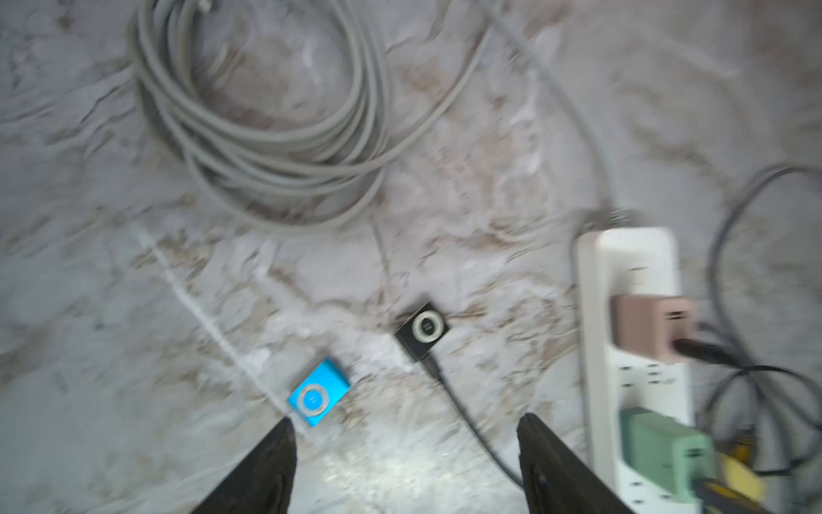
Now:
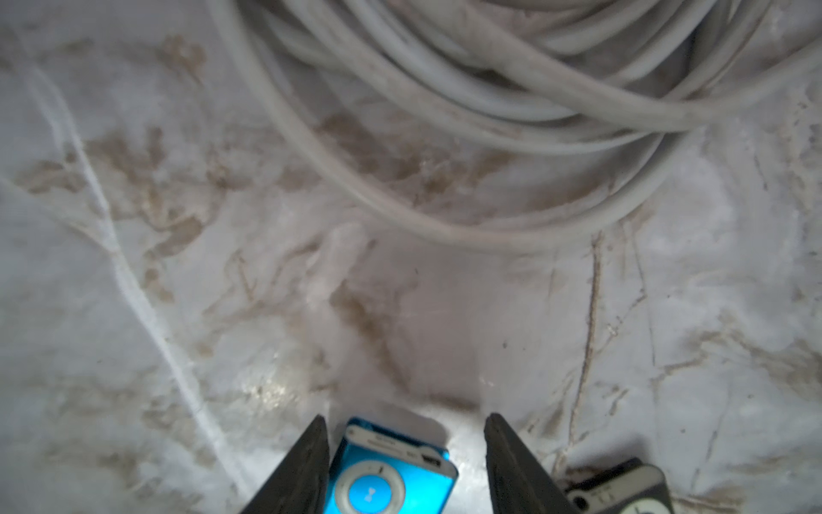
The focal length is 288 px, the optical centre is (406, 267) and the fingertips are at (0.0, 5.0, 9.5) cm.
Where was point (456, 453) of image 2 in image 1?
[343, 324]
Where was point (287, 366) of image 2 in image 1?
[255, 308]
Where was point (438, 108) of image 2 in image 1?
[284, 189]
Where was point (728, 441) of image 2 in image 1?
[466, 282]
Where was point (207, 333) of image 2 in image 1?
[218, 304]
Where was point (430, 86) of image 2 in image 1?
[278, 184]
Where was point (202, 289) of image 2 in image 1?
[212, 286]
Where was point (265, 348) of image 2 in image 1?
[244, 303]
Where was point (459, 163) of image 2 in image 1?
[304, 205]
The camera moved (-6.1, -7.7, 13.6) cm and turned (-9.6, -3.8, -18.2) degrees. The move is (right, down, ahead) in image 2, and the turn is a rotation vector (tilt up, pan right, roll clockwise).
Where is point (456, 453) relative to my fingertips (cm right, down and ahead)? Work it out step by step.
Match in image 1: (343, 324)
Lens distortion: small
With the camera's turn undone = (343, 324) rotated by (9.6, 3.8, 18.2) degrees = (356, 257)
Shift in y = 257 − 453 = -196 px
Pixels from centre = 257 − 267 = -10 px
Depth = (focal length × move down − pixels from centre × move ahead) / shift = (288 × (-7.7) − (-10) × 13.6) / (-196) = (-2217.6 − (-136)) / (-196) = -2081.6 / (-196) = 10.6 cm
Right of the camera ≈ 1.9 cm
Down from the camera ≈ 6.4 cm
Offset = (right, down, depth) − fingertips = (1.9, 6.4, 10.6) − (0.0, 5.0, 9.5) = (1.9, 1.4, 1.1) cm
Between the fingers? maybe
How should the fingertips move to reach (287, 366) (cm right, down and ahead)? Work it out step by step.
Match in image 1: (255, 308)
Lens distortion: small
With the camera's turn undone = (255, 308) rotated by (9.6, 3.8, 18.2) degrees = (280, 215)
Shift in y = 215 − 366 = -151 px
Pixels from centre = 215 − 267 = -52 px
Depth = (focal length × move down − pixels from centre × move ahead) / shift = (288 × (-7.7) − (-52) × 13.6) / (-151) = (-2217.6 − (-707.2)) / (-151) = -1510.4 / (-151) = 10.0 cm
Right of the camera ≈ -4.1 cm
Down from the camera ≈ 3.2 cm
Offset = (right, down, depth) − fingertips = (-4.1, 3.2, 10.0) − (0.0, 5.0, 9.5) = (-4.1, -1.8, 0.5) cm
Between the fingers? maybe
